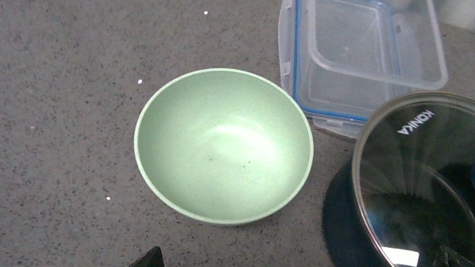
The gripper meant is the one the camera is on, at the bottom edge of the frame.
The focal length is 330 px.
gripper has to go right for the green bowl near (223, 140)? Nope.
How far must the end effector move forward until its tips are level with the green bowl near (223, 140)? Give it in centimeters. That'd be 20.5 cm.
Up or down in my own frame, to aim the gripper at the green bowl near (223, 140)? Move down.
